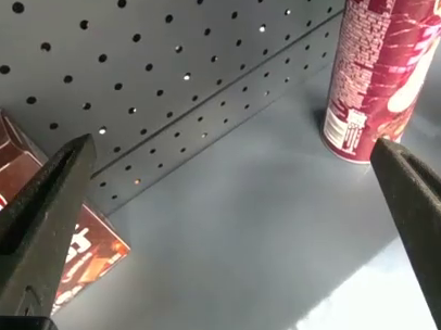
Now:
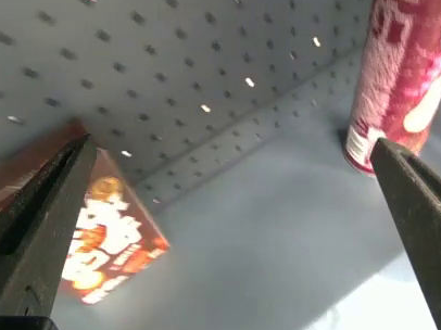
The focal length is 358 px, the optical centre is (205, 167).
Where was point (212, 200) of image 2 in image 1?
[177, 194]
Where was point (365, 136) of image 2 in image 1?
[345, 119]
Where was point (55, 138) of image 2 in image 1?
out of view
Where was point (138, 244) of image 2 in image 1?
[91, 252]
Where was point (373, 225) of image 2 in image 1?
[353, 217]
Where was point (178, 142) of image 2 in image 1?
[133, 132]
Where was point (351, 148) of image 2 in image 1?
[329, 131]
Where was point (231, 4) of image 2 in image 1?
out of view
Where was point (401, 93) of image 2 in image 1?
[385, 70]
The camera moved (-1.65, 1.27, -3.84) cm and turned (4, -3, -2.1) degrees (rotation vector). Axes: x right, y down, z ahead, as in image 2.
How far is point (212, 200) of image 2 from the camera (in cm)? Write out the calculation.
Match in image 1: (177, 194)
Lens distortion: small
Without the rotation = (177, 194) rotated by (-4, 3, 2.1) degrees = (194, 218)
Disparity in x = 194 − 212 = -18 px
Pixels from centre = 194 − 205 = -11 px
Depth = (focal length × move right − pixels from centre × move ahead) ÷ disparity = (358 × (-1.65) − (-11) × (-3.84)) ÷ (-18) = (-590.7 − 42.24) ÷ (-18) = -632.94 ÷ (-18) = 35.2 cm
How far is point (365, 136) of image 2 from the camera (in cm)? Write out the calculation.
Match in image 1: (345, 119)
Lens distortion: small
Without the rotation = (345, 119) rotated by (-4, 3, 2.1) degrees = (367, 149)
Disparity in y = 149 − 136 = 13 px
Pixels from centre = 149 − 167 = -18 px
Depth = (focal length × move down − pixels from centre × move ahead) ÷ disparity = (358 × 1.27 − (-18) × (-3.84)) ÷ 13 = (454.66 − 69.12) ÷ 13 = 385.54 ÷ 13 = 29.7 cm
